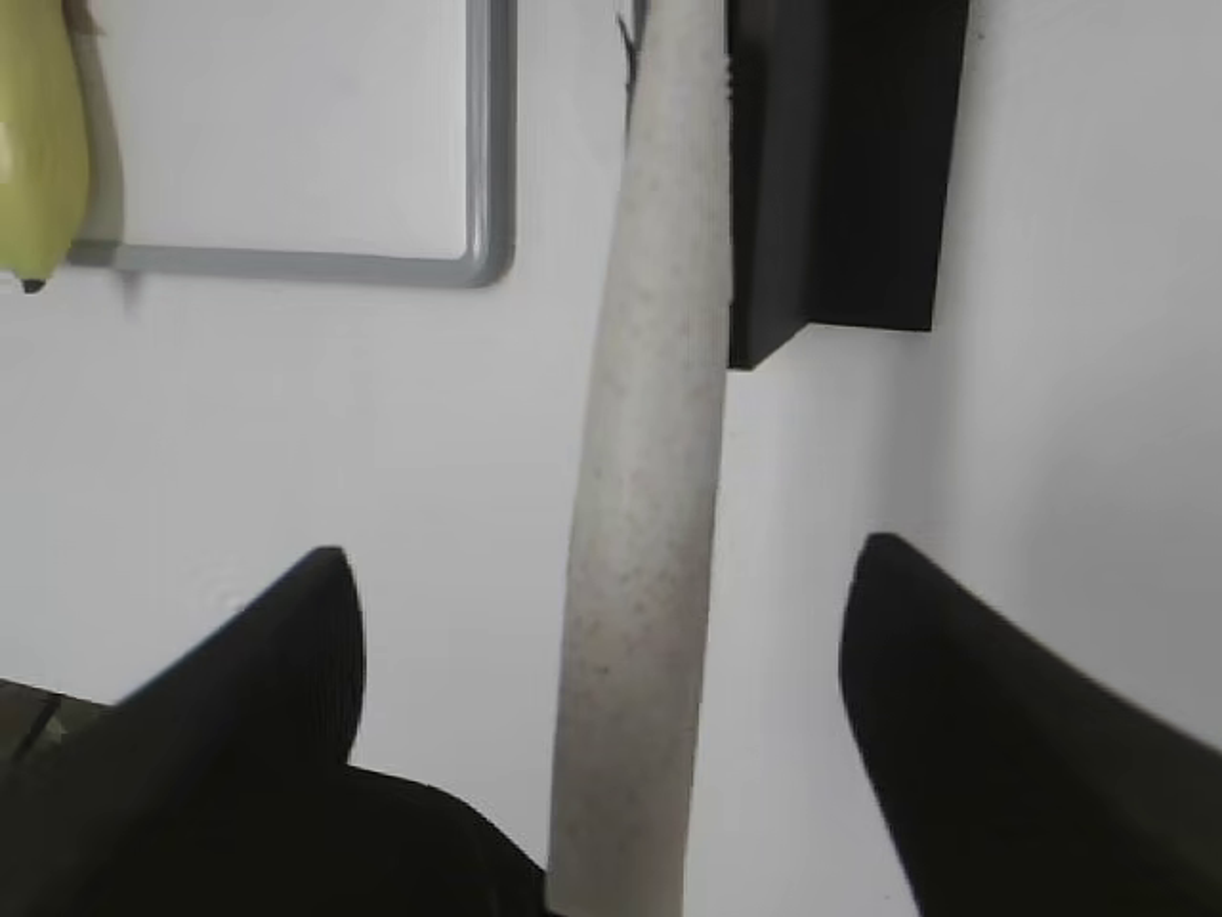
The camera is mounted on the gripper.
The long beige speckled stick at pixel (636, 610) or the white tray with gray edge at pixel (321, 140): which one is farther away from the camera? It's the white tray with gray edge.
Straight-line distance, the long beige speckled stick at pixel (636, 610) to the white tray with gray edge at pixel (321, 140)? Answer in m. Just about 0.202 m.
